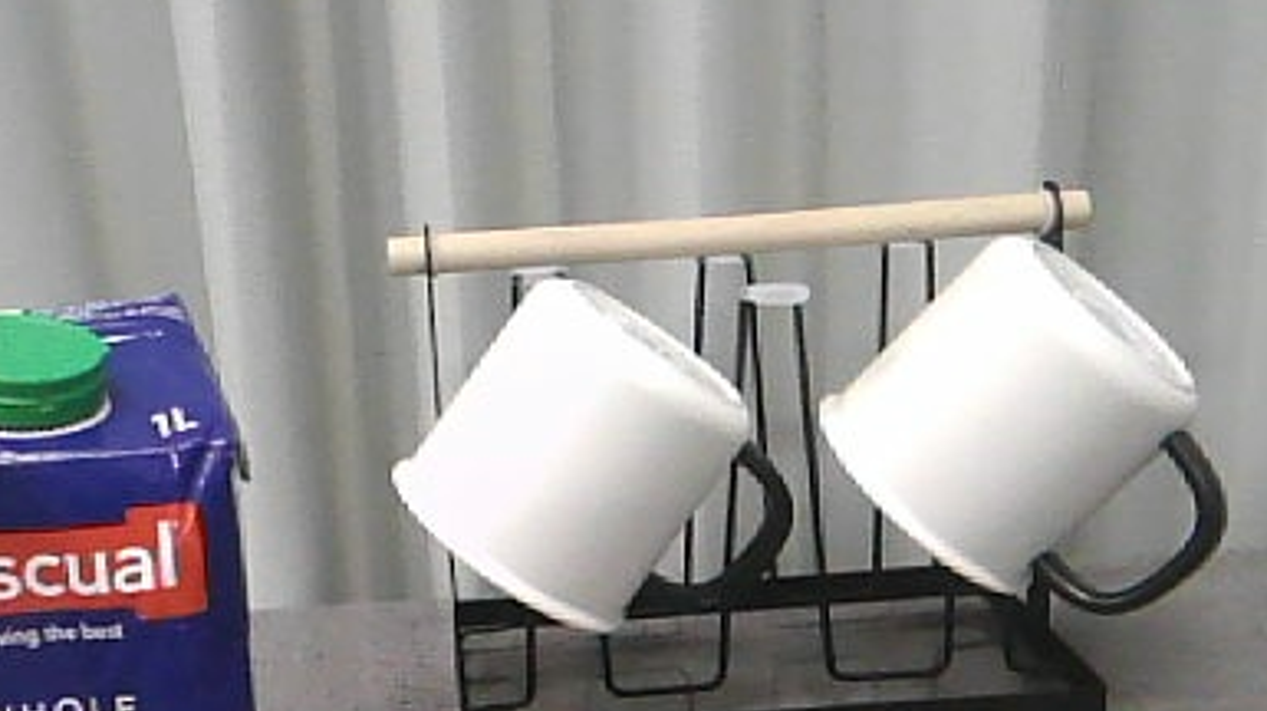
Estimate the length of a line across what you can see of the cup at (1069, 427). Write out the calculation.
Real size ~ 10.1 cm
Edge pixels: (936, 554), (1163, 339)
Apparent size = sqrt((1163 - 936)**2 + (554 - 339)**2) = 313 px
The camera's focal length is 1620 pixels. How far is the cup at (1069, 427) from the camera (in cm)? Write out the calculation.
Distance = focal length * real size / apparent size = 1620 * 10.1 / 313 = 52.3 cm
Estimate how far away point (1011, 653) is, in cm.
61.5
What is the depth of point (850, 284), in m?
0.633
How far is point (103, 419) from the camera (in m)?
0.289
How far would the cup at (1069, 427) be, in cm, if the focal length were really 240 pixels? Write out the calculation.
Distance = focal length * real size / apparent size = 240 * 10.1 / 313 = 7.7 cm
